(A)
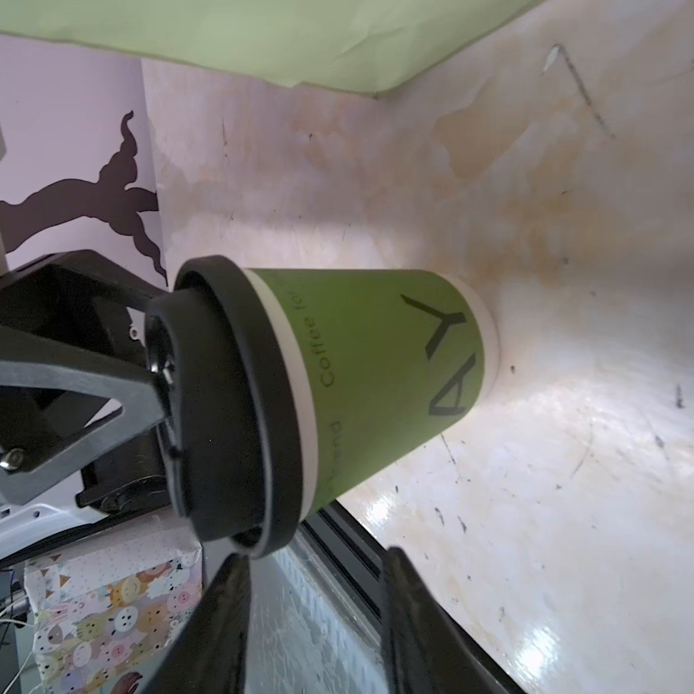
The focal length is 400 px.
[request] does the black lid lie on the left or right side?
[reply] left
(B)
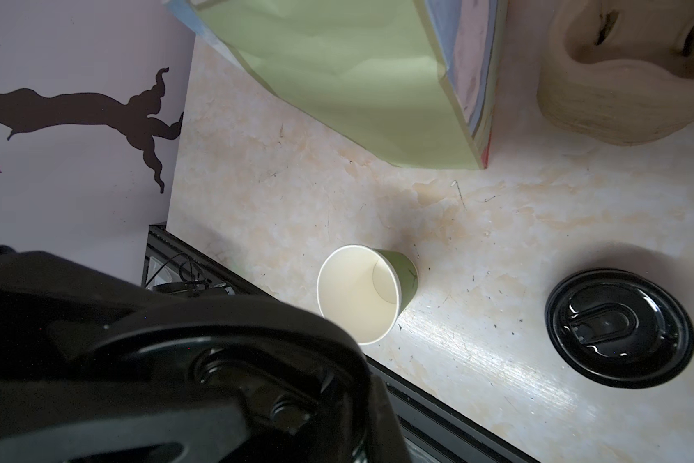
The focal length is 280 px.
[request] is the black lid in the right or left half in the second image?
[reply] right
